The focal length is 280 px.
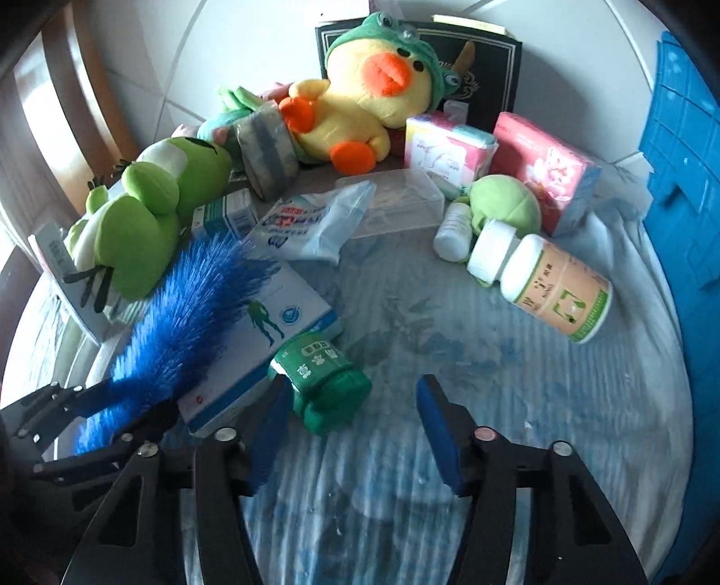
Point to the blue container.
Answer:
[684, 189]

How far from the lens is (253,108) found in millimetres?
215

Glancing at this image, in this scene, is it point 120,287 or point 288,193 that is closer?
point 120,287

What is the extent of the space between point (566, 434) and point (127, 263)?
31.3cm

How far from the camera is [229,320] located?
0.508 feet

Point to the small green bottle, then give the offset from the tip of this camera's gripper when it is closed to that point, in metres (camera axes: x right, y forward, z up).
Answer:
[322, 378], offset (-0.016, -0.008, 0.005)

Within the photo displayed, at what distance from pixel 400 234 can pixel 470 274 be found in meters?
0.06

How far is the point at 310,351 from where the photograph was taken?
13.1 centimetres

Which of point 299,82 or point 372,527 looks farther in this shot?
point 299,82

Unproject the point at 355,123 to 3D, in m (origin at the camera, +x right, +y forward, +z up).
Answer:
(0.000, 0.216, 0.170)

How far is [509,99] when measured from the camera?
0.818ft

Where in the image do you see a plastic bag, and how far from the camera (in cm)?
[314, 221], 17.3 cm

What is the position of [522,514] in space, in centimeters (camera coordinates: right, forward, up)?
(9.4, 10.1, -11.6)

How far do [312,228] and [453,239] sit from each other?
96mm

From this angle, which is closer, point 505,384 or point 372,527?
point 372,527

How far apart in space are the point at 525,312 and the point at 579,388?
0.223 feet

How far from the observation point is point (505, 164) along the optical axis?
221mm

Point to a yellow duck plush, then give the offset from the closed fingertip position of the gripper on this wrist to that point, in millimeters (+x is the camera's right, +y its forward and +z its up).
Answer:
(373, 99), offset (15, 65, 220)

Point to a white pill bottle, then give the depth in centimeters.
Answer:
(553,283), 13.9 centimeters

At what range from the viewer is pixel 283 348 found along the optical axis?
13.5 cm

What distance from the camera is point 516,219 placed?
0.17 meters

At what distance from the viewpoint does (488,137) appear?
19.0 cm
